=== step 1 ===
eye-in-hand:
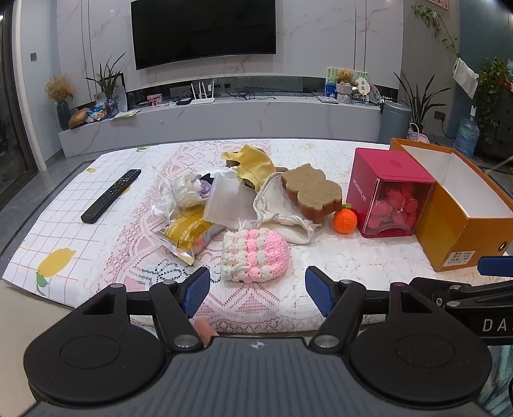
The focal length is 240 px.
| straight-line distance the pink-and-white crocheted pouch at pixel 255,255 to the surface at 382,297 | 9 in |
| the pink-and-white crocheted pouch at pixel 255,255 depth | 12 in |
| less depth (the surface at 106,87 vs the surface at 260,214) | The surface at 260,214 |
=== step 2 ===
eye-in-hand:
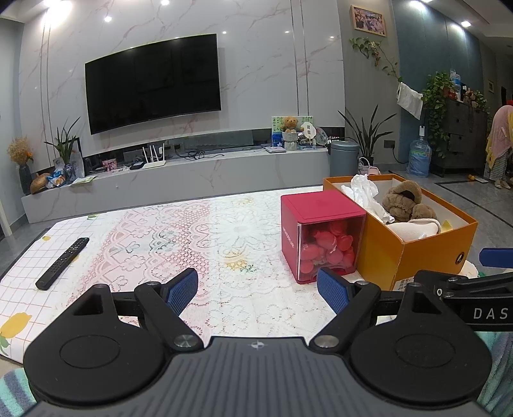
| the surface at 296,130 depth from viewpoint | 76 in |
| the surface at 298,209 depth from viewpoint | 15 in |
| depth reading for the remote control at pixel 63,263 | 17 in |
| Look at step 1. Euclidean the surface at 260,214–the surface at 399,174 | 9 in |
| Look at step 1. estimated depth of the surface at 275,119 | 68 in |
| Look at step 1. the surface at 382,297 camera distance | 3 in |
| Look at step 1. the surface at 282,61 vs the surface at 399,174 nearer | The surface at 399,174 |
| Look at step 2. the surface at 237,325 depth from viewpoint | 12 in |
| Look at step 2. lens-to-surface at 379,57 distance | 71 in |
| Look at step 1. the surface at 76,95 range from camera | 66 in |
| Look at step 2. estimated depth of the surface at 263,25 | 62 in |
